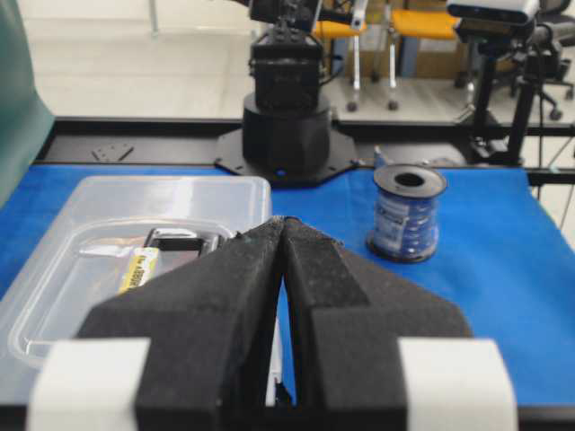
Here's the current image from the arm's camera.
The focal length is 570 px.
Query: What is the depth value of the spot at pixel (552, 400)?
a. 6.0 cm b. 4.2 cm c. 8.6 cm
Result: c
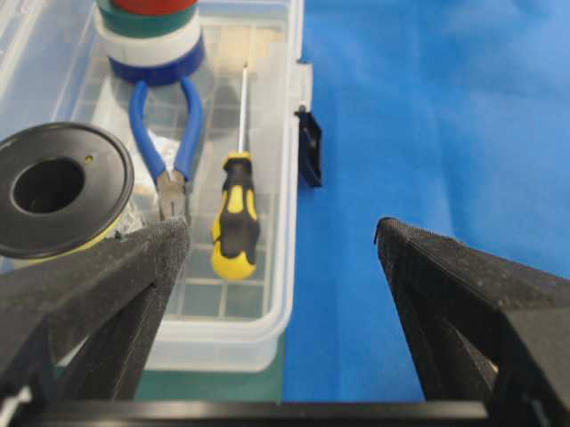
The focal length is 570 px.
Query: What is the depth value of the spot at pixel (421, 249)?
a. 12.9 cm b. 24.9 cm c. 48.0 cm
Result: a
